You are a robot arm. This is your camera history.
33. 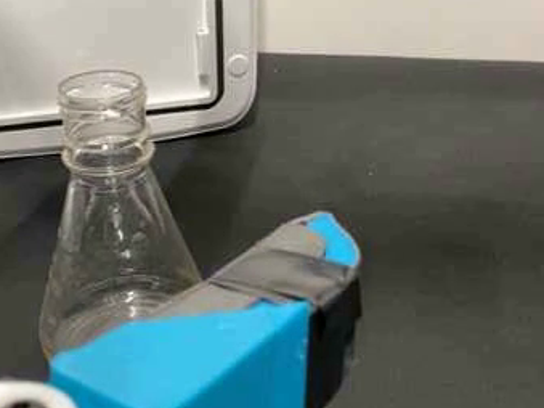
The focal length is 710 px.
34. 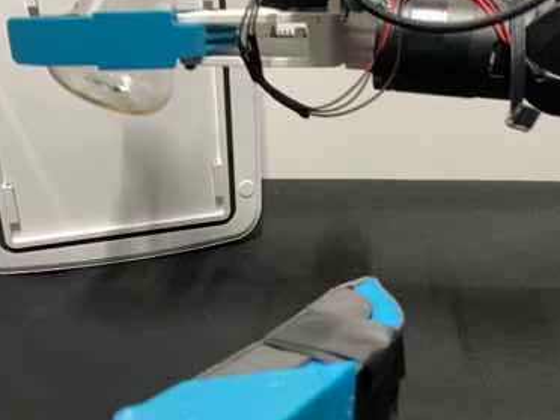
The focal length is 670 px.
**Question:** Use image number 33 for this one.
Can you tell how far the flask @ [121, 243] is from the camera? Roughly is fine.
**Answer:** 30 centimeters.

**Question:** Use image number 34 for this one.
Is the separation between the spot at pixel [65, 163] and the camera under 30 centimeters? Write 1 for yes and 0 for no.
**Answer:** 0

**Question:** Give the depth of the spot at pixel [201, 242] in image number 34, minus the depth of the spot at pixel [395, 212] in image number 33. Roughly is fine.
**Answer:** 18 centimeters.

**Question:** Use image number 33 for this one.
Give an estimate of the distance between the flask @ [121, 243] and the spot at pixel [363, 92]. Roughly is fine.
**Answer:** 39 centimeters.

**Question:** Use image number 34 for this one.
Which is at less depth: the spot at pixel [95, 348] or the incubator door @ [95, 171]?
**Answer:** The spot at pixel [95, 348].

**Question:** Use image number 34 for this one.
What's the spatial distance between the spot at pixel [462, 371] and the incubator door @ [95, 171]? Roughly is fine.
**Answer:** 35 centimeters.

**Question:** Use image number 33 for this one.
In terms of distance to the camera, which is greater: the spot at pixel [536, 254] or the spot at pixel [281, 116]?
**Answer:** The spot at pixel [281, 116].

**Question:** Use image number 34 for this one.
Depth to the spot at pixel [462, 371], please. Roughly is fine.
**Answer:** 44 centimeters.

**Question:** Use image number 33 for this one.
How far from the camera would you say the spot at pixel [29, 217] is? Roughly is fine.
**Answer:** 45 centimeters.

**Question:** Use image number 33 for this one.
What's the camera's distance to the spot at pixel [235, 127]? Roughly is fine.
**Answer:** 57 centimeters.

